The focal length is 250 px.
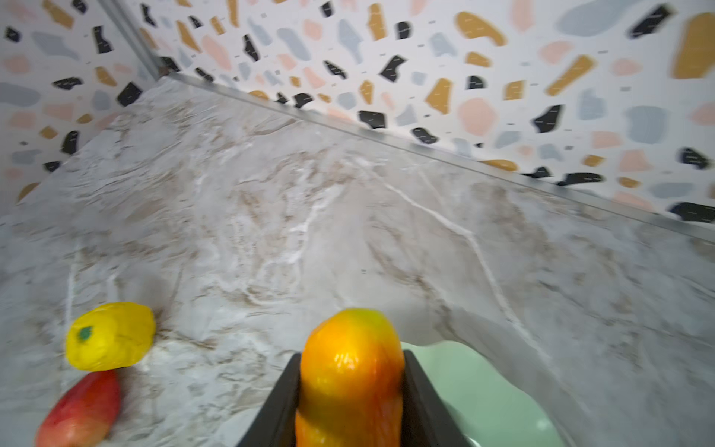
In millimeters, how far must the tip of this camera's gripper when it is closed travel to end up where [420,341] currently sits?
236

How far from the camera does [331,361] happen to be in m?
0.078

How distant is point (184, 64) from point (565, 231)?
78.7 cm

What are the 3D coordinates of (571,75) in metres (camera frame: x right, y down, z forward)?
(0.264, -0.163, 0.301)

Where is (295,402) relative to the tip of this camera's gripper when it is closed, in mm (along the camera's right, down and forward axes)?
(-16, 2, -18)

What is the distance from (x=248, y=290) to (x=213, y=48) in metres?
0.454

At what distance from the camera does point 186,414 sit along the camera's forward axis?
274 millimetres

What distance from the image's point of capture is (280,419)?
0.064m

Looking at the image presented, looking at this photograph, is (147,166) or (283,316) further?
(147,166)

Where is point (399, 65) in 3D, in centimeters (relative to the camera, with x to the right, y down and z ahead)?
(7.1, -21.7, 37.5)

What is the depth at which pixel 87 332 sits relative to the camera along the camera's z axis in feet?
0.839

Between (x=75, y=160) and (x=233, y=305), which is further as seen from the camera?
(x=75, y=160)

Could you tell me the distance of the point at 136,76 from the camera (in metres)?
0.568

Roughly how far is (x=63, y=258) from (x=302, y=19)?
48.2cm

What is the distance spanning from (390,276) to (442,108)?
0.263m

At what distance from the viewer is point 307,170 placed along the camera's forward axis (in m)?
0.424

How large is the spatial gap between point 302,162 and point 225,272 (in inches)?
8.00

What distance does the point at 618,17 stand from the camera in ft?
0.822

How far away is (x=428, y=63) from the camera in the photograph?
0.356 metres

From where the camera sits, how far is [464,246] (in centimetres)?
35.2

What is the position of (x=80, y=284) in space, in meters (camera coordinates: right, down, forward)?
(-0.375, 0.083, 0.345)

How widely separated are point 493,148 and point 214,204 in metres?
0.462

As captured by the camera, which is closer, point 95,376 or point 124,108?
point 95,376

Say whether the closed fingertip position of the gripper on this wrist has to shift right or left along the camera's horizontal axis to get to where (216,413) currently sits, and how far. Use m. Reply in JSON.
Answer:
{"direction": "left", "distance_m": 0.148}

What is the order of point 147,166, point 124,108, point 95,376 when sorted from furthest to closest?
point 124,108
point 147,166
point 95,376

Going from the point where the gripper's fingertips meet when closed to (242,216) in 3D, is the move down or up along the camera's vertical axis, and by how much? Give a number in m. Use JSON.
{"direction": "up", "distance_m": 0.057}

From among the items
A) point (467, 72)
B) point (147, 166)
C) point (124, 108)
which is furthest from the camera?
point (124, 108)
